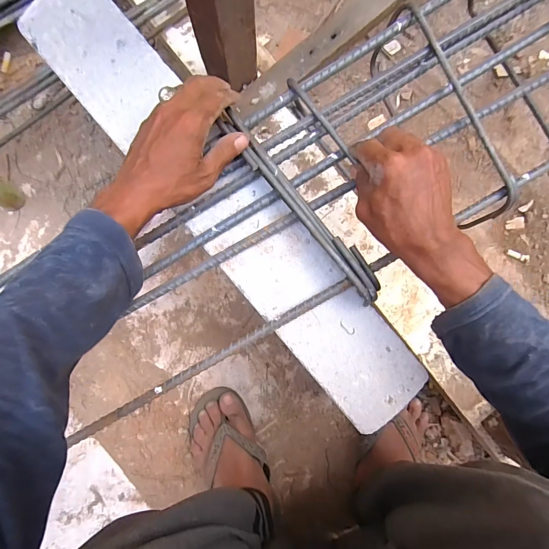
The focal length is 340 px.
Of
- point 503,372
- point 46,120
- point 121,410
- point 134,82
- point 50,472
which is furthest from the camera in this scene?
point 46,120

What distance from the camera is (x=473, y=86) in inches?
24.80

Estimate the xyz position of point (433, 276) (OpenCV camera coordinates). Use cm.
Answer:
(13.3, 0.3, 28.7)

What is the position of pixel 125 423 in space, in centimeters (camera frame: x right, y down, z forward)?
(-24.5, 24.8, 54.4)

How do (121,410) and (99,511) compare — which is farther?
(99,511)

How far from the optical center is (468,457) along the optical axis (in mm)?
533

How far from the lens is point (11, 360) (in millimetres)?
222

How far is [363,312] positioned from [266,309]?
10.3cm

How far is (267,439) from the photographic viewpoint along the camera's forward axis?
0.544 m

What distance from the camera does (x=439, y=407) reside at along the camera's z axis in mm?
552

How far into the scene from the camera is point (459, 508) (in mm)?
248

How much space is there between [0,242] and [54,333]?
44.0cm

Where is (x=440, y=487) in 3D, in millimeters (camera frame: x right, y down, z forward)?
(144, 185, 285)

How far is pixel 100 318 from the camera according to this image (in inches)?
11.56

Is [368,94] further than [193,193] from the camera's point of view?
Yes

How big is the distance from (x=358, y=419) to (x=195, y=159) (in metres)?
0.305

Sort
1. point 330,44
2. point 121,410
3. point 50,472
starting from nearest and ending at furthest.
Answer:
point 50,472, point 121,410, point 330,44

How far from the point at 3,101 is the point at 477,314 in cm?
64.8

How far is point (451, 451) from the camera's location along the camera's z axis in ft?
1.759

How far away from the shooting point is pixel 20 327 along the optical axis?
0.228m

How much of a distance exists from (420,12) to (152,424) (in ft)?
2.153

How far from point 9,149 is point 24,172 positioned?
0.041 metres
